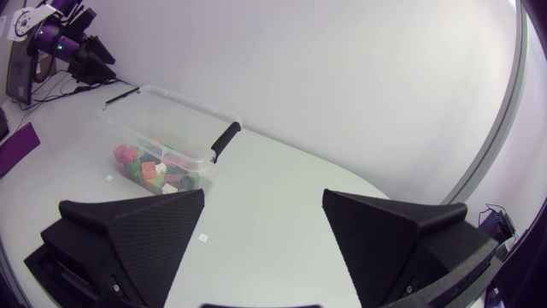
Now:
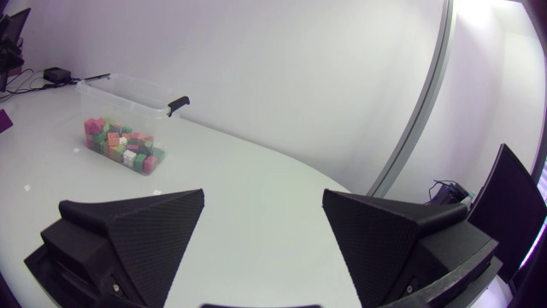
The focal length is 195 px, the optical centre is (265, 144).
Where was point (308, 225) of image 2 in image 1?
hidden
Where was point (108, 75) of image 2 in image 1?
[138, 89]
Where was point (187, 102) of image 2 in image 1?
[238, 129]
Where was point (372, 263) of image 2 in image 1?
on the gripper
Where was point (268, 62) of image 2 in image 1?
[334, 62]
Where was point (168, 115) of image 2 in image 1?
[213, 162]
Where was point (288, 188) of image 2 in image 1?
hidden
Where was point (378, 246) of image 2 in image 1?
on the gripper
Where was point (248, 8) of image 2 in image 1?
out of view
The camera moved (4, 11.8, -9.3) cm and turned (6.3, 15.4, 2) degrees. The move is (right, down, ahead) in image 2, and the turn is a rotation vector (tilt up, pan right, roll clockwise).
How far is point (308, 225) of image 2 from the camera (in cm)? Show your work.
In image 1: hidden, so can't triangulate
Estimated depth ≈ 46.4 cm
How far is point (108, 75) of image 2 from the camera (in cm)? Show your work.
In image 1: (138, 89)
Lens distortion: too large to triangulate
Estimated depth ≈ 39.7 cm
